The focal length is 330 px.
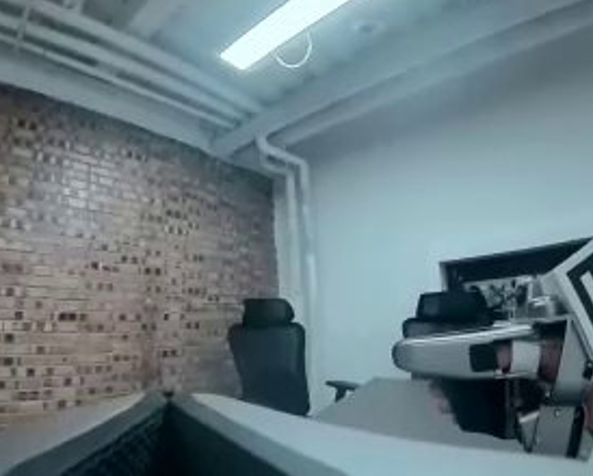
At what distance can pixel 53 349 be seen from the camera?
4.328ft

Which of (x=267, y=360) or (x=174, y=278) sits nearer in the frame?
(x=267, y=360)

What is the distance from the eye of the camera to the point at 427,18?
2103 millimetres

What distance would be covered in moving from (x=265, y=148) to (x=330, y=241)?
936 mm

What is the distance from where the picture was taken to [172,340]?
6.575 ft

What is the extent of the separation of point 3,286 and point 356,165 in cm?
266.7

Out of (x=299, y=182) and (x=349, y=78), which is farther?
(x=299, y=182)

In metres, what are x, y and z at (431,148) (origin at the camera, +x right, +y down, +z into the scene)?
(1.029, -0.647, 2.514)

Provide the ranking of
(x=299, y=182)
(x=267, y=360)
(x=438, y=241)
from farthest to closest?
(x=299, y=182) → (x=438, y=241) → (x=267, y=360)

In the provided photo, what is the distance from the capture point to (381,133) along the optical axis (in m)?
2.73

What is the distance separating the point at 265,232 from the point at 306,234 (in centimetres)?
50.1

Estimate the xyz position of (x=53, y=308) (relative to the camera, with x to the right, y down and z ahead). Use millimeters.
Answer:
(-1238, 393, 1354)

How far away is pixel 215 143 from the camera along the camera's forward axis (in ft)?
8.61

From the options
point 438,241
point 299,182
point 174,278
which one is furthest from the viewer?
point 299,182

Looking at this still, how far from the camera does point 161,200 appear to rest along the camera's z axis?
2106mm

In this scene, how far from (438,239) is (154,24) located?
2.30 meters

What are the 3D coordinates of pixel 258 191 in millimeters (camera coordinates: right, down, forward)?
(-342, -439, 3094)

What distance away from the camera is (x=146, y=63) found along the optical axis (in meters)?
1.74

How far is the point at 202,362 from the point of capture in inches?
86.69

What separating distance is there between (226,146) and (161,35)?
39.53 inches

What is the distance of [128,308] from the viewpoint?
1.76 m

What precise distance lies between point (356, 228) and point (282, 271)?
0.81m

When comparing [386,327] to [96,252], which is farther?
[386,327]
